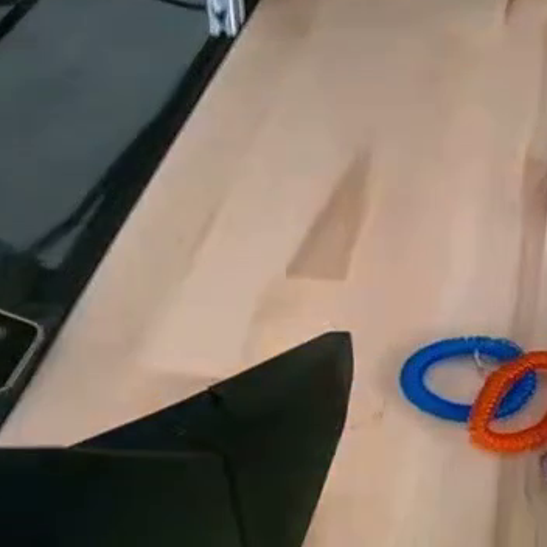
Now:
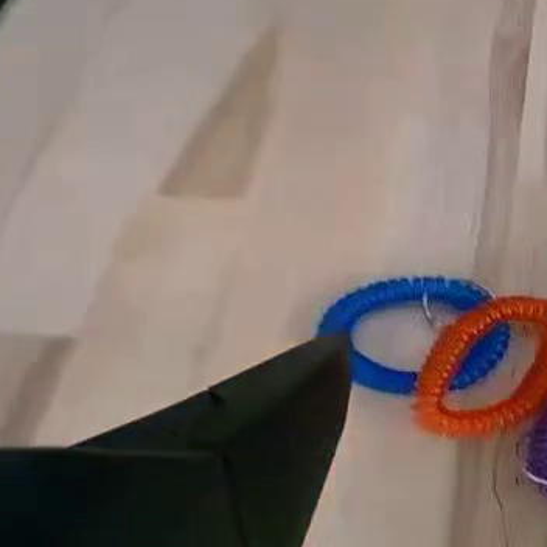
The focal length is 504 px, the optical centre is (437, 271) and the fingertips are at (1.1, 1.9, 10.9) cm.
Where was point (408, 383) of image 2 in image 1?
[465, 413]
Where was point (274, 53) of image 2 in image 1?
[367, 170]
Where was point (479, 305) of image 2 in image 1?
[515, 357]
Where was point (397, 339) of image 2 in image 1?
[456, 382]
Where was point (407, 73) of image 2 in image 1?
[462, 186]
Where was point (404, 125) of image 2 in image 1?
[459, 225]
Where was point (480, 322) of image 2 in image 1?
[516, 369]
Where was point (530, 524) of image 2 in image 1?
out of view
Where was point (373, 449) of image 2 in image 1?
[437, 462]
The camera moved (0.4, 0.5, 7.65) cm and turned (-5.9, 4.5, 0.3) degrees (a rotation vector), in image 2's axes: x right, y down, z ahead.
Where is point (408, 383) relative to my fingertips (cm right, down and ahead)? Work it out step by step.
In image 1: (465, 413)
Lens distortion: small
Corrected for the turn = (465, 413) rotated by (5.9, -4.5, -0.3) degrees = (426, 358)
Shift in y = 358 - 383 = -25 px
Pixels from centre = 358 - 271 = 87 px
Depth = (focal length · move down - pixels from centre · move ahead) / shift = (504 · 0.5 - 87 · 7.65) / (-25) = (252 - 665.55) / (-25) = -413.55 / (-25) = 16.5 cm
Right of the camera = (x - centre x) · depth / focal length = (408 - 437) · 16.5 / 504 = -0.9 cm
Down from the camera = (y - centre y) · depth / focal length = (383 - 271) · 16.5 / 504 = 3.7 cm
Offset = (right, down, depth) - fingertips = (-0.9, 3.7, 16.5) - (1.1, 1.9, 10.9) = (-2.0, 1.8, 5.6) cm
Between the fingers? no
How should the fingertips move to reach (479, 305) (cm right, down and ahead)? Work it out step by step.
In image 1: (515, 357)
Lens distortion: small
Corrected for the turn = (515, 357) rotated by (5.9, -4.5, -0.3) degrees = (474, 303)
Shift in x = 474 - 479 = -5 px, too small to triangulate
Estimated depth ≈ 17.3 cm
Right of the camera = (x - centre x) · depth / focal length = (479 - 437) · 17.3 / 504 = 1.4 cm
Down from the camera = (y - centre y) · depth / focal length = (305 - 271) · 17.3 / 504 = 1.2 cm
Offset = (right, down, depth) - fingertips = (1.4, 1.2, 17.3) - (1.1, 1.9, 10.9) = (0.3, -0.7, 6.4) cm
Between the fingers? no
